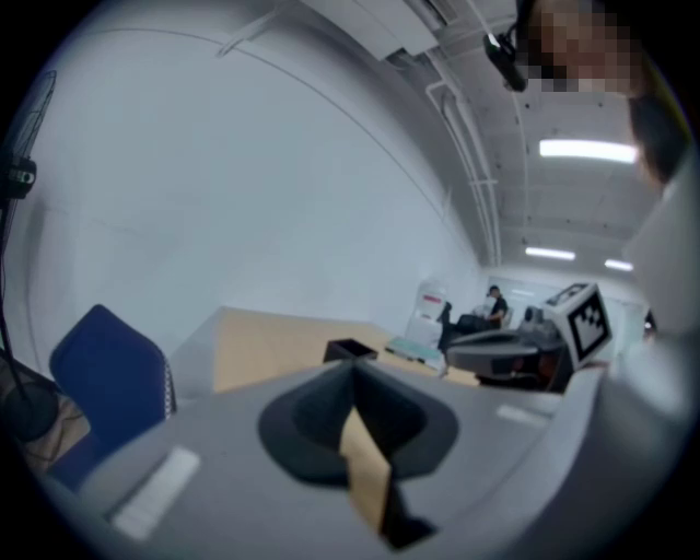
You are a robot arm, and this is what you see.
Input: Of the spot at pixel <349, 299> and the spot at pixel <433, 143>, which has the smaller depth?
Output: spot at pixel <349, 299>
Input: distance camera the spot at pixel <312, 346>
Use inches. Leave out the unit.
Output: 21.7
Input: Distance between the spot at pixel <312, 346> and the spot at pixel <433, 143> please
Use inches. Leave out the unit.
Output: 100.1
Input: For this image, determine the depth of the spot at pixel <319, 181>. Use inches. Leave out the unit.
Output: 32.5
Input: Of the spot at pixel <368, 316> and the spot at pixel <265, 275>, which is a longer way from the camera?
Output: spot at pixel <368, 316>
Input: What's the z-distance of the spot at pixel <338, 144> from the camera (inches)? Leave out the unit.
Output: 33.3
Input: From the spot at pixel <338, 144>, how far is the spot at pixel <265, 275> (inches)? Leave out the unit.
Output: 34.8
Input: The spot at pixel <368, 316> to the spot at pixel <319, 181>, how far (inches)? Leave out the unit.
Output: 38.6
